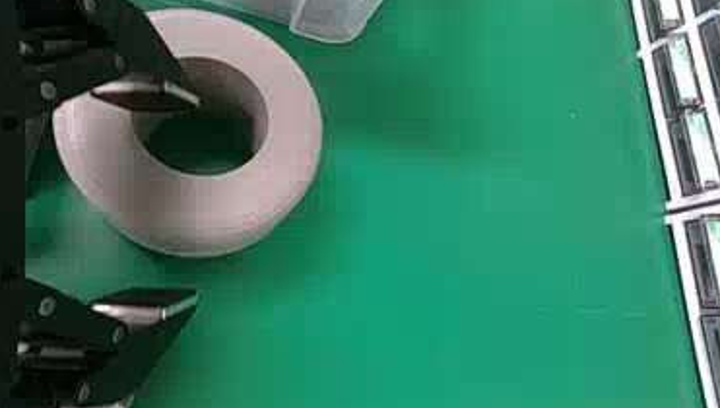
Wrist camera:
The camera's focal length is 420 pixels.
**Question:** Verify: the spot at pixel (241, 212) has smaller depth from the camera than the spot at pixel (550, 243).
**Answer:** Yes

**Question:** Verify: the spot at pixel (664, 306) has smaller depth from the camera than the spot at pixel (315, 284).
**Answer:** No

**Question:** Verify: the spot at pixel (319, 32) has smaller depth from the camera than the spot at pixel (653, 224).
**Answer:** Yes

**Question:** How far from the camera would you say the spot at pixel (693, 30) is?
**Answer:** 363 mm

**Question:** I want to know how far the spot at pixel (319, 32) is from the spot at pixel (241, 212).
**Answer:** 138 mm

